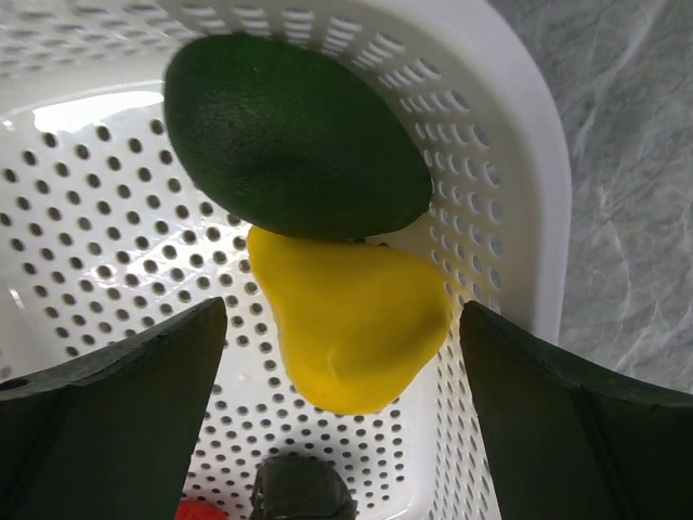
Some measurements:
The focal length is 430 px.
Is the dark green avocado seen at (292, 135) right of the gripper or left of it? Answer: left
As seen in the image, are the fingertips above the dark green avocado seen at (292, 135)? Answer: no
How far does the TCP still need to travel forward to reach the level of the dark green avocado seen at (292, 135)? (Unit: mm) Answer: approx. 21 mm
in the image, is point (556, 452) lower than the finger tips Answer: yes
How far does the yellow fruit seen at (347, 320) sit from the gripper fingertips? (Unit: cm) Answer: approx. 1.0 cm
